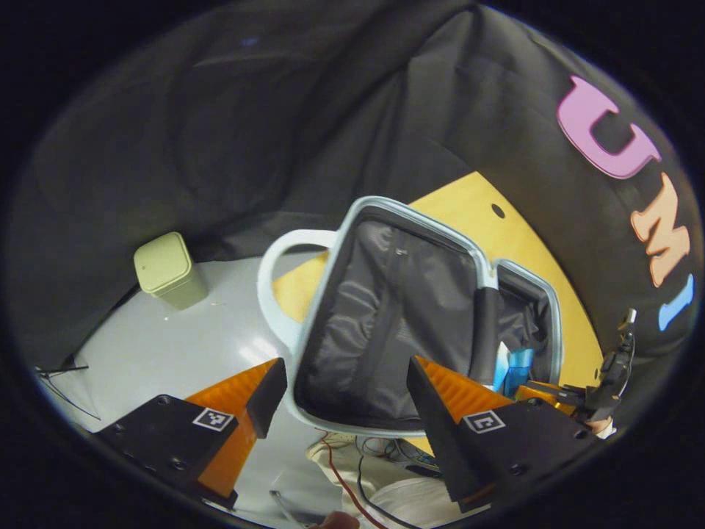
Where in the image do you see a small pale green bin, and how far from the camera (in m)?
[167, 270], 0.563 m

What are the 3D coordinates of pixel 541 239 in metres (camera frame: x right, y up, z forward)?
(0.613, 0.096, 0.577)

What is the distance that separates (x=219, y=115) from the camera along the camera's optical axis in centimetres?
31.0

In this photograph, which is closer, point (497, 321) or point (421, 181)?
point (497, 321)

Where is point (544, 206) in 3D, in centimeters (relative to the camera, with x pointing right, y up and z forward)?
(58.2, 20.4, 51.4)

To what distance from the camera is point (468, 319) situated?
0.268 m

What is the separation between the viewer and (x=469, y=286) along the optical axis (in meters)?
0.293

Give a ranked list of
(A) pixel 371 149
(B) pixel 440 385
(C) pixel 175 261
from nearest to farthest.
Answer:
1. (B) pixel 440 385
2. (C) pixel 175 261
3. (A) pixel 371 149

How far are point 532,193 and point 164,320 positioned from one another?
141.8 centimetres

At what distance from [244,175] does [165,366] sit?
2.841 ft

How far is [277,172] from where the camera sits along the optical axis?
0.605 meters

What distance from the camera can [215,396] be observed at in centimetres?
7.9

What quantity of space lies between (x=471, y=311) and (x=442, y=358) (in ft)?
0.275

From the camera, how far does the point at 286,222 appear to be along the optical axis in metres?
0.852

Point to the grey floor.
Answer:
[175,353]

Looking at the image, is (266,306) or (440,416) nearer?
(440,416)

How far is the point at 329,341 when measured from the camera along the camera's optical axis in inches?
8.38

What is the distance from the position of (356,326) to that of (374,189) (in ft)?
2.636

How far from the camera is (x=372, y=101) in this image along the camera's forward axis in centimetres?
53.3
